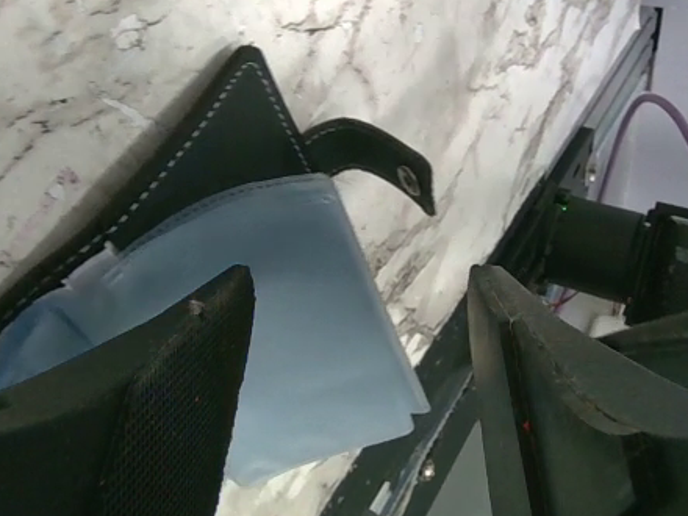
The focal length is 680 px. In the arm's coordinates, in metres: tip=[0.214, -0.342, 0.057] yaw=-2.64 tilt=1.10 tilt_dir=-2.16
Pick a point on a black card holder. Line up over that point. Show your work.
Black card holder: pixel (236, 146)
Spot straight below the gripper: (311, 263)
Error right in the picture: about 0.008 m (as if seen from straight overhead; perspective puts the point's pixel left of the landing spot)
Error up in the picture: about 0.021 m
Picture right, in the arm's axes = (cos(yaw), sin(yaw)) = (cos(-2.64), sin(-2.64)) = (-0.877, -0.481)
Picture up, in the arm's axes = (-sin(yaw), cos(yaw)) = (0.481, -0.877)
Move = error right * picture right + error up * picture up = 0.008 * (-0.877, -0.481) + 0.021 * (0.481, -0.877) = (0.003, -0.022) m
Goal = tip + move = (0.214, -0.342) + (0.003, -0.022) = (0.217, -0.364) m
Distance to move = sqrt(0.003^2 + (-0.022)^2) = 0.022 m
Already lined up (within 0.02 m)? 0.022 >= 0.02, so no
